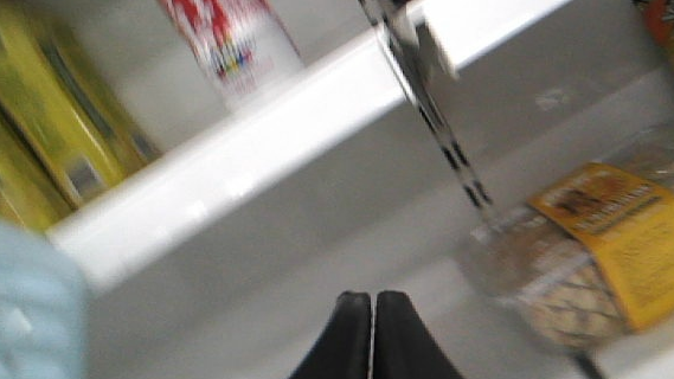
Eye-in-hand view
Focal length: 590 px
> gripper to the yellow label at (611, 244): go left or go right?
Right.
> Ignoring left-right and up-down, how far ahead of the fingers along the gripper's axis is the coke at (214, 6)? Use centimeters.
About 21.6 cm.
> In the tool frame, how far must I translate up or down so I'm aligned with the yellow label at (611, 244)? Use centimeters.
Down by 12.0 cm.
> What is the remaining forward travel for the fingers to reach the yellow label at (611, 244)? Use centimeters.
About 28.2 cm.
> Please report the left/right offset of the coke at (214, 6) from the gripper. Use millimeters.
Left by 81 mm.
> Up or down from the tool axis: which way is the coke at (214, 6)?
Up.
